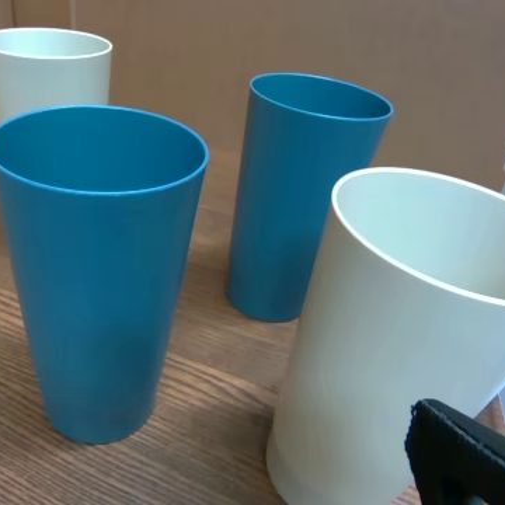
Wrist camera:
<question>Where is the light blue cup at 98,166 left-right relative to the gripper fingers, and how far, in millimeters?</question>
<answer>47 millimeters left</answer>
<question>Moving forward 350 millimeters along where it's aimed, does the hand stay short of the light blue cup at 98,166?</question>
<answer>no</answer>
